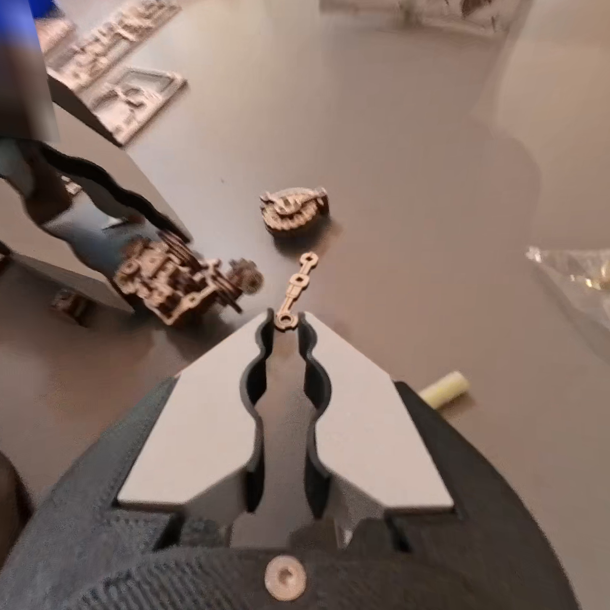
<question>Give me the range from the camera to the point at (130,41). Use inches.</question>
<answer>16.7 in</answer>
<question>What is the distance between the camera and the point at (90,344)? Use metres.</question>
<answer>0.209 m</answer>
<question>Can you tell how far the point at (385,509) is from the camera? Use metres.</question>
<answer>0.060 m</answer>
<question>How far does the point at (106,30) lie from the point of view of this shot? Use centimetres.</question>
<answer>45.0 cm</answer>
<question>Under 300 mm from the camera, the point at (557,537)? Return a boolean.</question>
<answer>True</answer>
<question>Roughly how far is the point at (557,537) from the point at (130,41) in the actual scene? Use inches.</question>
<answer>22.7 in</answer>
